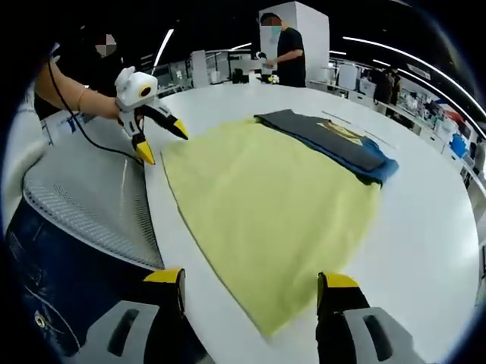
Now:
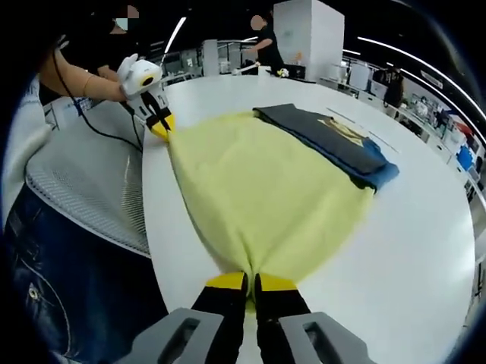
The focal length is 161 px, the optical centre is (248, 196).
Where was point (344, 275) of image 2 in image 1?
[367, 268]
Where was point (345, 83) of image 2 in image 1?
[334, 85]
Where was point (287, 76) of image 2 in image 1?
[278, 82]
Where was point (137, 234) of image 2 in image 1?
[148, 250]
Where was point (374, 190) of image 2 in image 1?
[380, 185]
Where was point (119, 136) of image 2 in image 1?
[117, 149]
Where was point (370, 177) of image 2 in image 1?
[375, 174]
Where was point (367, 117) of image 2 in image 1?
[361, 116]
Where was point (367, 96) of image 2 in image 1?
[356, 95]
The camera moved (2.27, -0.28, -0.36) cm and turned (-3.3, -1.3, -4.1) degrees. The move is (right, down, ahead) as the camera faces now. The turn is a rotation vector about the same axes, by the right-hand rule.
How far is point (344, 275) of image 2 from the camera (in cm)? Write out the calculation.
Same point in image 1: (367, 268)
Lens distortion: too large to triangulate
Depth ≈ 11.7 cm
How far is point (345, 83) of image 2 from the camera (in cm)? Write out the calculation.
Same point in image 1: (334, 85)
Lens distortion: too large to triangulate
Depth ≈ 167.3 cm
